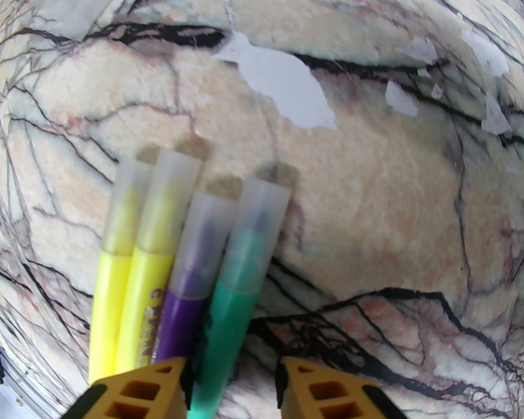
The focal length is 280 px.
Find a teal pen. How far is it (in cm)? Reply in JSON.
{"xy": [263, 204], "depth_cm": 8.9}
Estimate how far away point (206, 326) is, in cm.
9.1
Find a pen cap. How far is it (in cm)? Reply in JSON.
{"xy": [175, 172], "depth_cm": 9.0}
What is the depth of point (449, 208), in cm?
8.0
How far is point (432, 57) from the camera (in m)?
0.07
